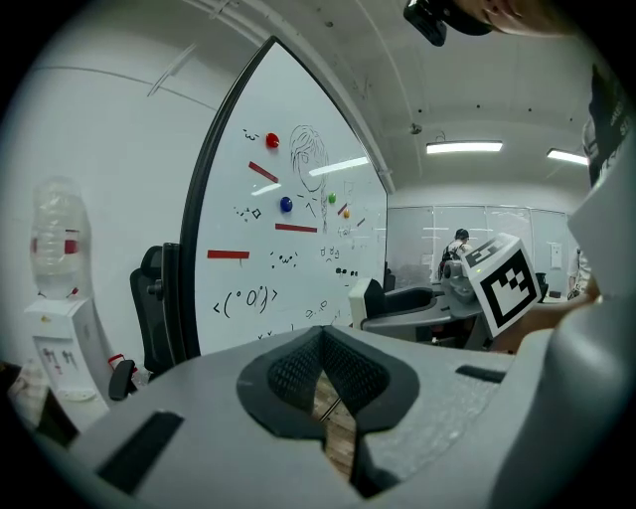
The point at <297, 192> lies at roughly 31.0 centimeters from the camera.
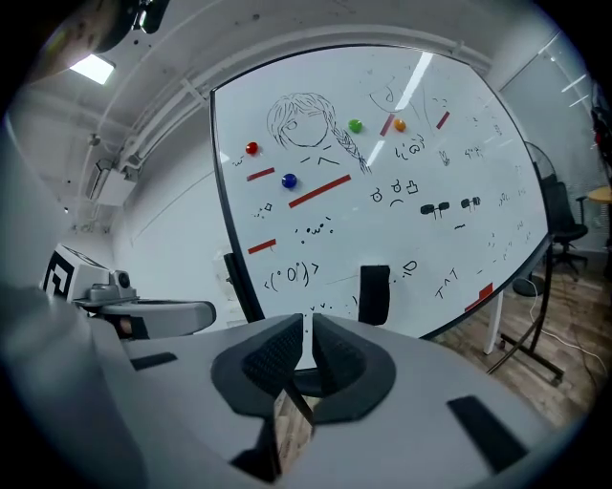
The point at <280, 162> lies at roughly 27.2 centimeters from the camera.
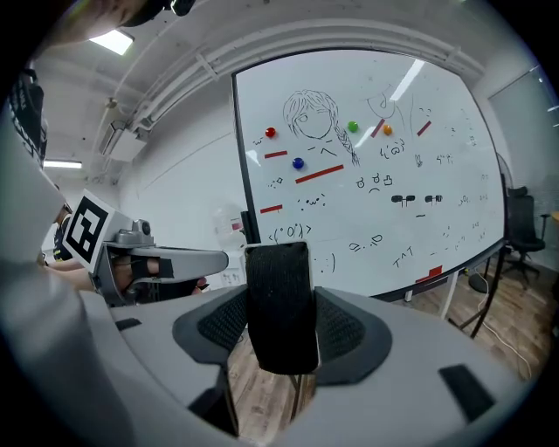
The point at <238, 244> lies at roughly 123.4 centimeters from the camera.
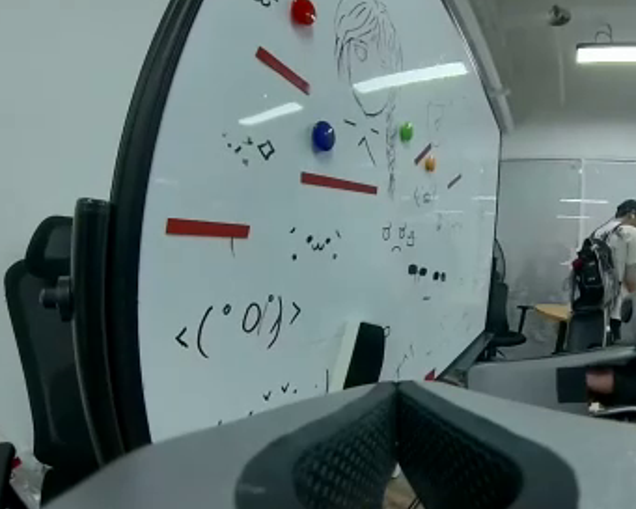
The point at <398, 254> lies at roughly 41.3 centimeters from the camera.
